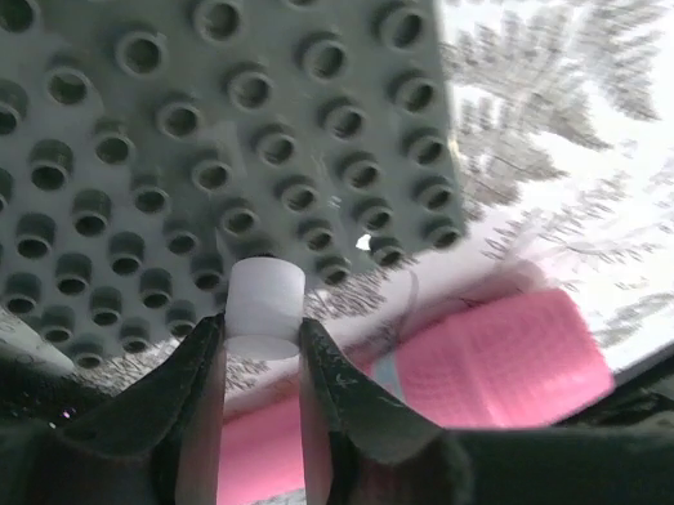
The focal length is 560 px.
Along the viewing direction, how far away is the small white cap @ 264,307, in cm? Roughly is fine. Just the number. 14
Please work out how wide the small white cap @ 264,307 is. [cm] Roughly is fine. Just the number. 2
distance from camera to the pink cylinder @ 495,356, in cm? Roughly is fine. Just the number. 17
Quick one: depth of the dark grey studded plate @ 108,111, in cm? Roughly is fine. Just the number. 11
